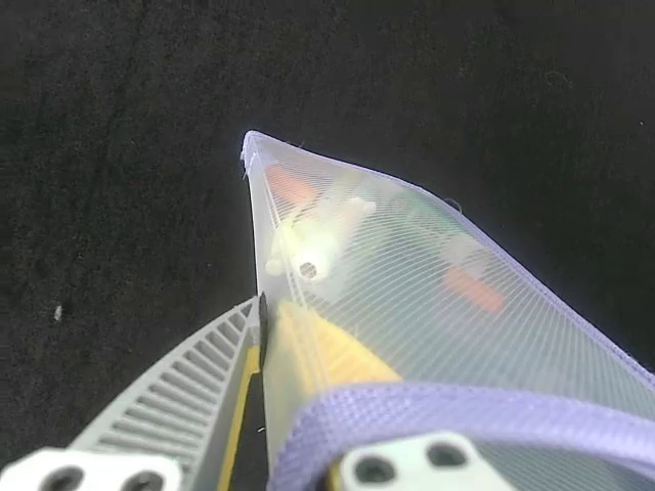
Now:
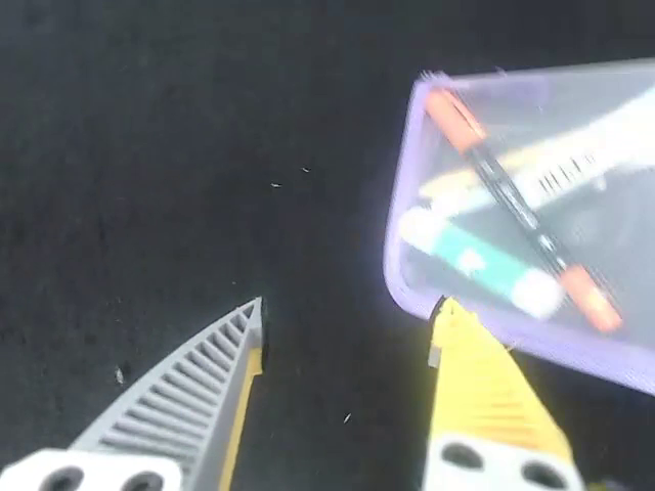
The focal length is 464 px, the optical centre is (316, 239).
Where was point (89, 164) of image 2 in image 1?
[114, 97]
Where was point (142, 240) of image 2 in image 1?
[137, 190]
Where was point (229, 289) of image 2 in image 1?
[202, 268]
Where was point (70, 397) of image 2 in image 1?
out of view
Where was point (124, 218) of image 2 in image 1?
[127, 162]
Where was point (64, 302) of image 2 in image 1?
[30, 219]
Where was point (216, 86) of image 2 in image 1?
[265, 79]
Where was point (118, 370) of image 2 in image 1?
[58, 307]
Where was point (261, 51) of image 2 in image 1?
[317, 67]
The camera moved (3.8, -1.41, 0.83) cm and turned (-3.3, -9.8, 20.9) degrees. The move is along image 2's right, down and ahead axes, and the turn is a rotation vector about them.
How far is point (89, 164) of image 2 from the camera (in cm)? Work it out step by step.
In image 1: (114, 97)
Lens distortion: small
Corrected for the turn = (114, 97) rotated by (3.3, 9.8, -20.9) degrees = (160, 142)
Disparity in x = 160 - 89 = 71 px
Pixels from centre = 160 - 316 = -156 px
Depth = (focal length · move right - pixels from centre · move ahead) / disparity = (464 · 3.8 - (-156) · 0.83) / 71 = (1763.2 - (-129.48)) / 71 = 1892.68 / 71 = 26.7 cm
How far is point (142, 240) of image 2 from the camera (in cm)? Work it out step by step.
In image 1: (137, 190)
Lens distortion: small
Corrected for the turn = (137, 190) rotated by (3.3, 9.8, -20.9) degrees = (211, 217)
Disparity in x = 211 - 142 = 69 px
Pixels from centre = 211 - 316 = -105 px
Depth = (focal length · move right - pixels from centre · move ahead) / disparity = (464 · 3.8 - (-105) · 0.83) / 69 = (1763.2 - (-87.15)) / 69 = 1850.35 / 69 = 26.8 cm
